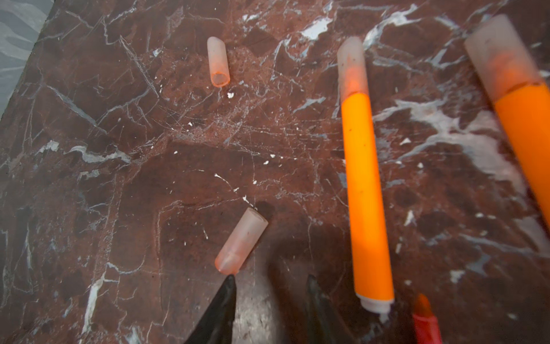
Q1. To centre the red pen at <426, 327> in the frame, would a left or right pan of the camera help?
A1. right

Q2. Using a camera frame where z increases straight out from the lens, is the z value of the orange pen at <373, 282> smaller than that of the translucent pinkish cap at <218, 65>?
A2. yes

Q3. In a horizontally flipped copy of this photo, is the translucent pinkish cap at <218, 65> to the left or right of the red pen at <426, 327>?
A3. right

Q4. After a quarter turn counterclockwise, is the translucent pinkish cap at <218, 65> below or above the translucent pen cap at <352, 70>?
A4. below

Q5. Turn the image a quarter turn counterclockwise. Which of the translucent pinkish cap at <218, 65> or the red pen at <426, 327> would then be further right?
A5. the red pen

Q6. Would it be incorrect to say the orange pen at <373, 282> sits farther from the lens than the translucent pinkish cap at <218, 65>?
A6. yes

